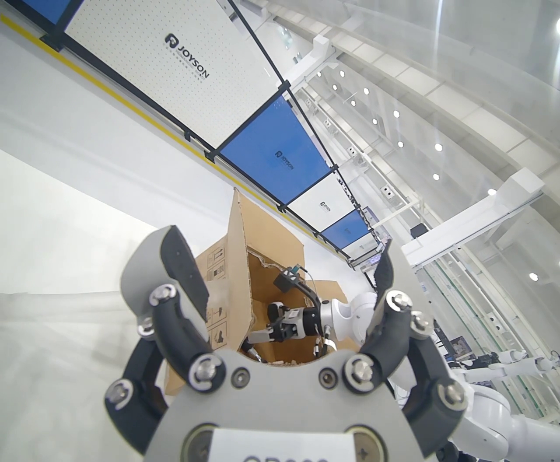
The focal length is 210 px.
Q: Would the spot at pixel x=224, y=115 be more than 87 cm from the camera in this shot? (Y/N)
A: Y
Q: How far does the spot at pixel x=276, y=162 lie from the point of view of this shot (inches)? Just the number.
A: 108.0
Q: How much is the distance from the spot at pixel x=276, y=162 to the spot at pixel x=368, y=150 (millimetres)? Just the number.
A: 5270
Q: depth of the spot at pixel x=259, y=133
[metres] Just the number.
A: 2.344
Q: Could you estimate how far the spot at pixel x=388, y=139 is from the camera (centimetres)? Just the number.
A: 671.1
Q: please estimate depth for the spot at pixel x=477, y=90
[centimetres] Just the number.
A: 416.3
